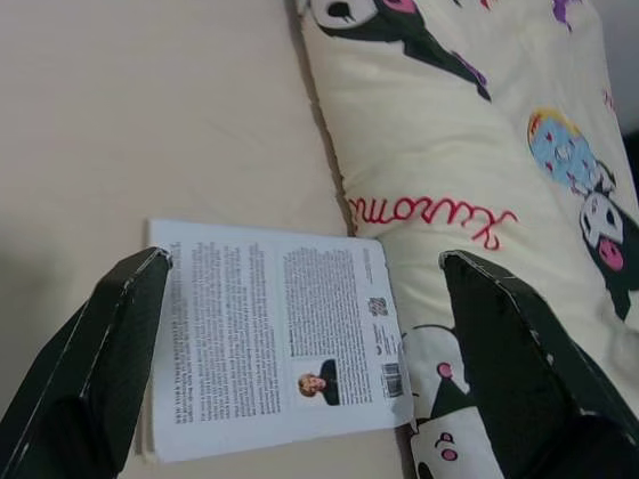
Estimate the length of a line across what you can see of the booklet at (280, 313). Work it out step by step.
True span ~ 14.7 cm
Edges: (279, 443), (282, 231)
Apparent span = sqrt((282 - 279)**2 + (443 - 231)**2) = 212 px
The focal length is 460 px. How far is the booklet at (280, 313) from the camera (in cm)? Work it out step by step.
Depth = focal length * true span / apparent span = 460 * 14.7 / 212 = 31.9 cm
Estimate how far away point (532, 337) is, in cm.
7.5
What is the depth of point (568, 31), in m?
0.748
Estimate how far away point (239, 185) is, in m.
0.368
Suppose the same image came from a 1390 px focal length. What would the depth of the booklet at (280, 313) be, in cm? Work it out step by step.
Depth = focal length * true span / apparent span = 1390 * 14.7 / 212 = 96.4 cm
